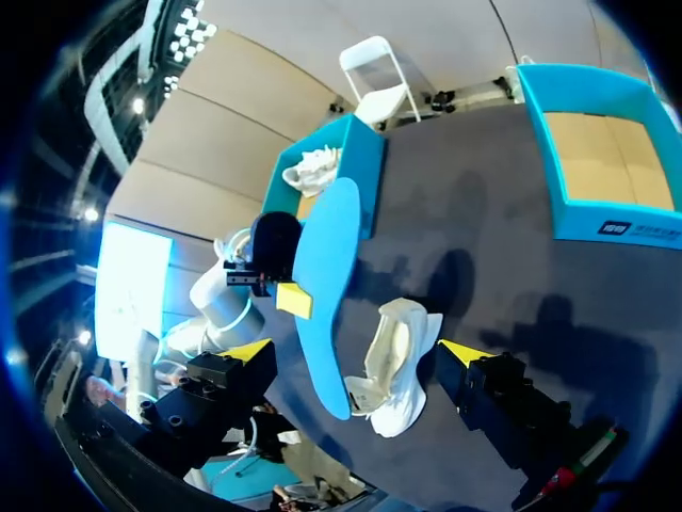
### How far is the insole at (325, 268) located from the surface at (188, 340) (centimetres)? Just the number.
45.8

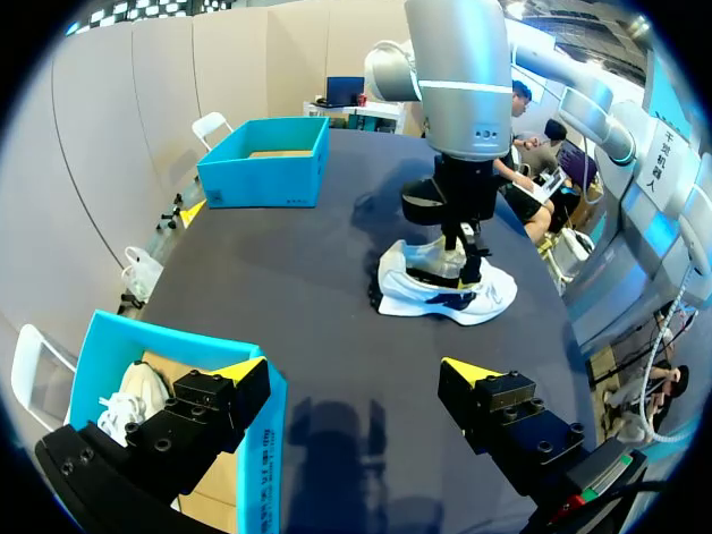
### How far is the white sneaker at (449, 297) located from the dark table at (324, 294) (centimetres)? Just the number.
21.2

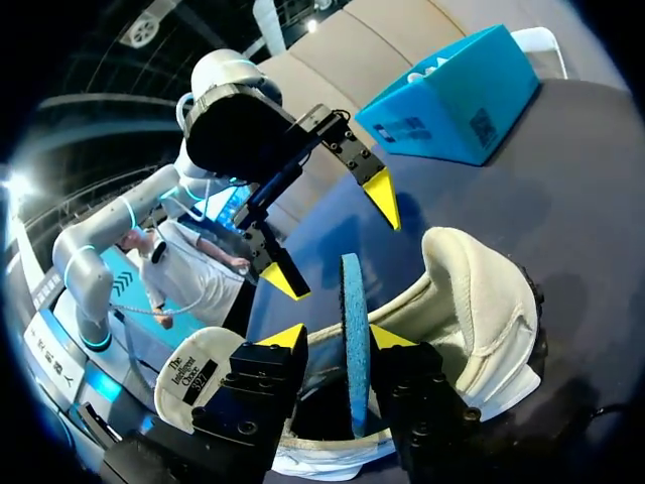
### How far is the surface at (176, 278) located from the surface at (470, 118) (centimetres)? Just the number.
136.3

